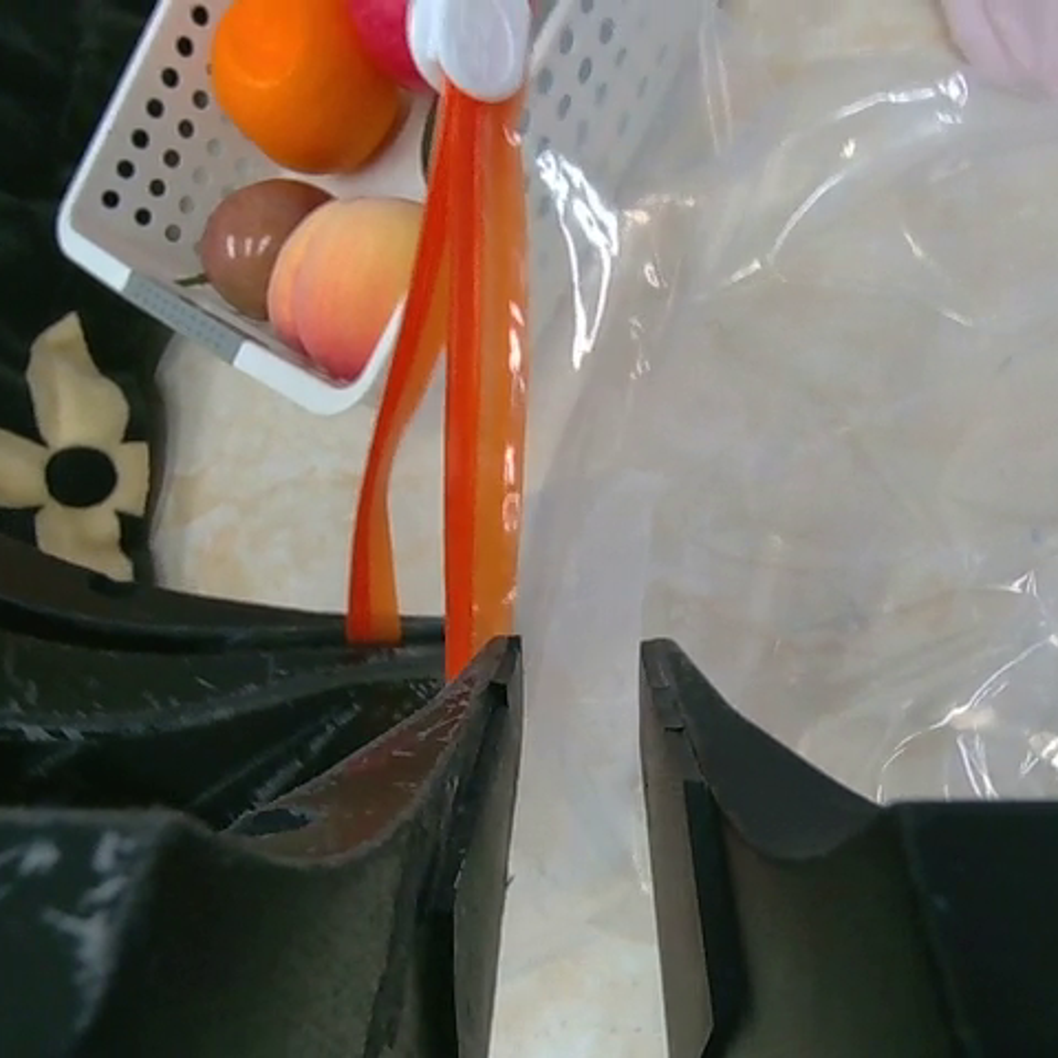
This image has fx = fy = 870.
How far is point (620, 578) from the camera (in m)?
0.322
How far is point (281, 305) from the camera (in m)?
0.317
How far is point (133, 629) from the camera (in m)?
0.152
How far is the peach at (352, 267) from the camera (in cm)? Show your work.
Physical size: about 6.3 cm
Edges: (305, 352), (391, 198)
Size in pixels = sqrt((391 - 305)^2 + (352 - 198)^2) = 176 px
Depth = focal length * physical size / size in pixels = 870 * 6.3 / 176 = 31.1 cm
